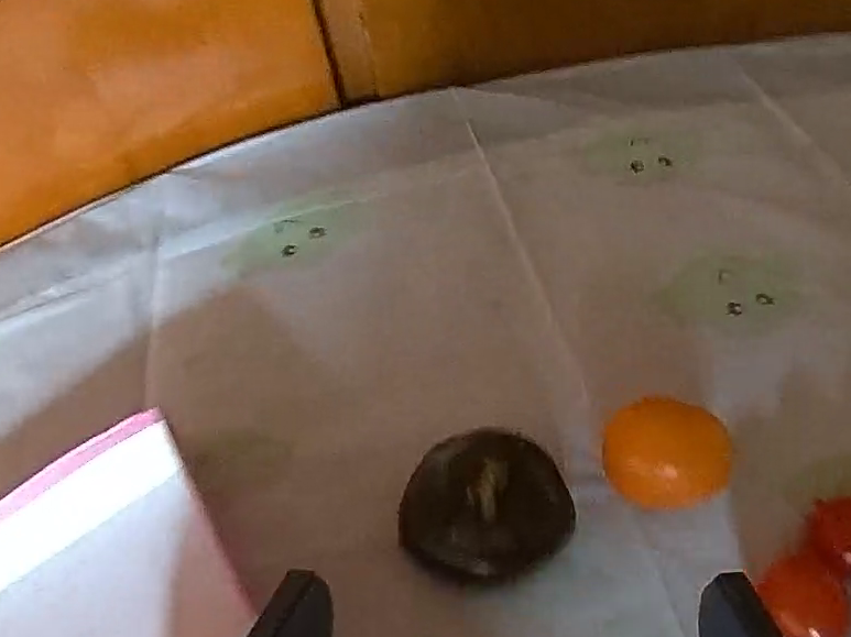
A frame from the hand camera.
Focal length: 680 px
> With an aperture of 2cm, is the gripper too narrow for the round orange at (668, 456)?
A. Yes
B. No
A
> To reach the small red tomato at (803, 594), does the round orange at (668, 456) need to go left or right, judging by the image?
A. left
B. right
B
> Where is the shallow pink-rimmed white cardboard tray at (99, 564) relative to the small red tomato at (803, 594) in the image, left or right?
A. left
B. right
A
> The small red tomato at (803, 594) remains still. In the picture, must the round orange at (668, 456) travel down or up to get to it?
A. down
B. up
A
